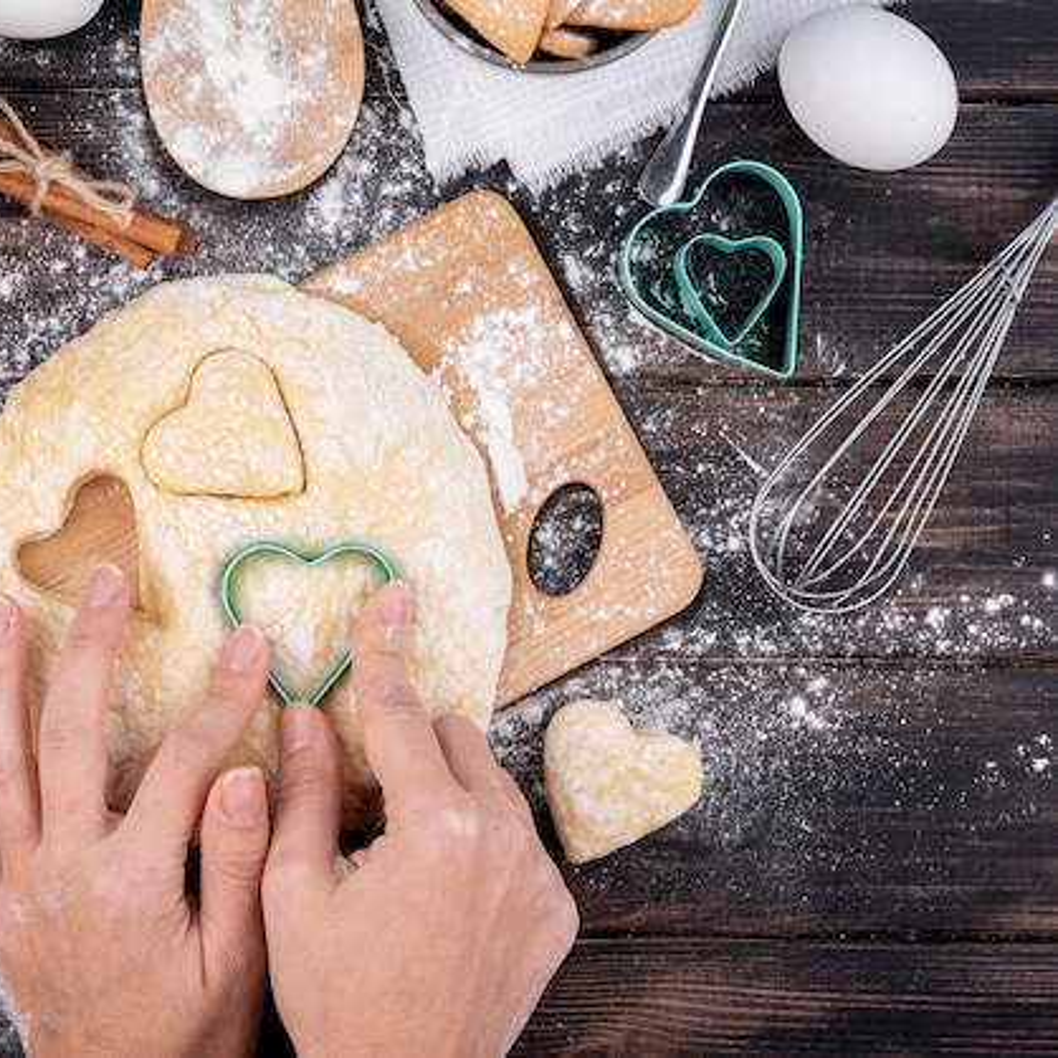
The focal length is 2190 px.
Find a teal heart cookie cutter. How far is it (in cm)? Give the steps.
Pixel: (735, 287)
Opposite edges: (709, 175), (737, 365)
Size in pixels = √((737 - 709)² + (365 - 175)²) = 192 px
Physical size ≈ 6.2 cm
Depth = focal length × physical size / size in pixels = 2190 × 6.2 / 192 = 70.7 cm
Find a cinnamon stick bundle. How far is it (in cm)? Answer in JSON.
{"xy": [56, 196], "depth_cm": 69.5}
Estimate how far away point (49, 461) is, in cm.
66.4
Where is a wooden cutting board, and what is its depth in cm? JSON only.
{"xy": [499, 406], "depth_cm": 69.8}
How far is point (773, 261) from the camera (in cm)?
70.6
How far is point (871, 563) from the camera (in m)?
0.719
